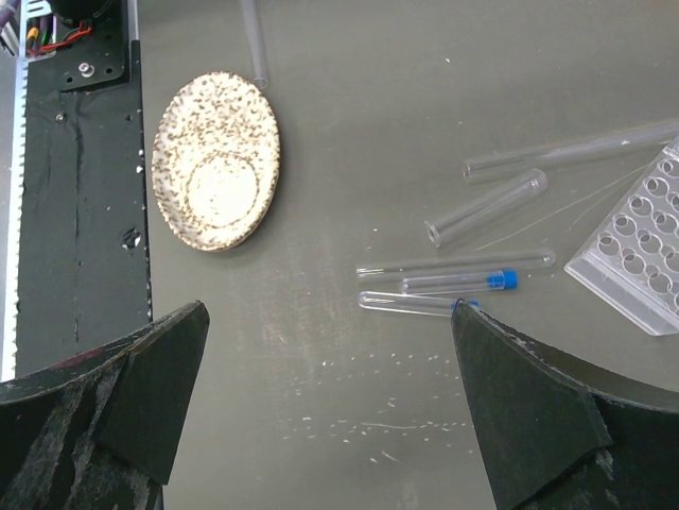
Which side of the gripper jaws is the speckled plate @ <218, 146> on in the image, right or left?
Left
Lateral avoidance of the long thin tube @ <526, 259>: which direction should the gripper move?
Left
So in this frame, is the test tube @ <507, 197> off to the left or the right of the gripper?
Right
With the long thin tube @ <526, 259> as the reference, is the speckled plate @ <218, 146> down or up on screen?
Up
